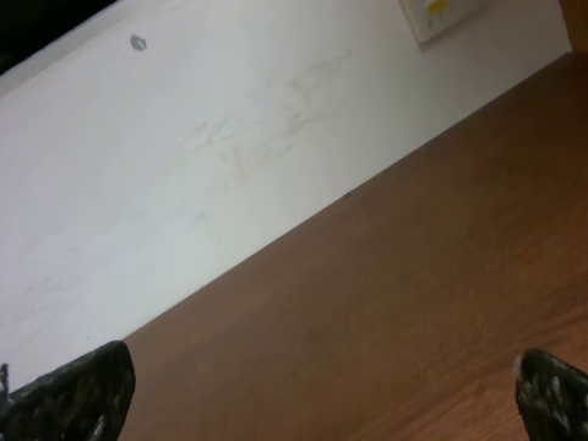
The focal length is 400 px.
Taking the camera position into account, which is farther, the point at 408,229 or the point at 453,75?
the point at 453,75

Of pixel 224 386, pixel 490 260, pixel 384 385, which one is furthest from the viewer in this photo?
pixel 224 386

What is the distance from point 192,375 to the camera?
0.467 m

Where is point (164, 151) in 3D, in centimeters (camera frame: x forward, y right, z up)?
(57.9, -18.1, 9.8)

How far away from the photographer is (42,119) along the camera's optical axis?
0.544m

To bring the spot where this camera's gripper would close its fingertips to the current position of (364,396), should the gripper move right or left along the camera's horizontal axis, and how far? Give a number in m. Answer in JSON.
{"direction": "right", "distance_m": 0.047}

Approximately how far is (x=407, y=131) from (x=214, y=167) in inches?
12.00

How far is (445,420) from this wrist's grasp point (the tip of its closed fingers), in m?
0.208

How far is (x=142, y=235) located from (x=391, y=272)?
1.268ft

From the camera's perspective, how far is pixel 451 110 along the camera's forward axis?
0.623 meters

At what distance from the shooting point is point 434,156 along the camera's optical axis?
58.1 cm

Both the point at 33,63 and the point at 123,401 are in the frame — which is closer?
the point at 123,401

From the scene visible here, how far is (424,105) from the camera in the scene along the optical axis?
0.613m

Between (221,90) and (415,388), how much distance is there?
455 millimetres

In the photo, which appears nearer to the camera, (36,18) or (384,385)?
(384,385)

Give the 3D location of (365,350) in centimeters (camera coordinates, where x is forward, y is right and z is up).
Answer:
(34.4, 6.3, -11.4)

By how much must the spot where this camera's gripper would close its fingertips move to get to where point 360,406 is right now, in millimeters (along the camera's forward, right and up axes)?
(207, 44, -108)

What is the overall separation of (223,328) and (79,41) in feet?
1.340

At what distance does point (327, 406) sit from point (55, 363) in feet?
1.749

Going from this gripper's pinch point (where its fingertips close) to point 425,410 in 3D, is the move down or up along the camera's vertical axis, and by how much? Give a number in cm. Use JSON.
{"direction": "down", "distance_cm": 9.7}

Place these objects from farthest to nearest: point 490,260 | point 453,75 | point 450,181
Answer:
1. point 453,75
2. point 450,181
3. point 490,260

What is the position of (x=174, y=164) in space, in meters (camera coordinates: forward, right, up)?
(0.588, -0.170, 0.080)

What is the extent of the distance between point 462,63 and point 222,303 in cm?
51.5

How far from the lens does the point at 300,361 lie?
1.248 ft

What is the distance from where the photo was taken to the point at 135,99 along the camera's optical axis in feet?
1.813

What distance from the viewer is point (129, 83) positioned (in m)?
0.545

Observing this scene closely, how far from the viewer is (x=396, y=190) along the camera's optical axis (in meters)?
0.559
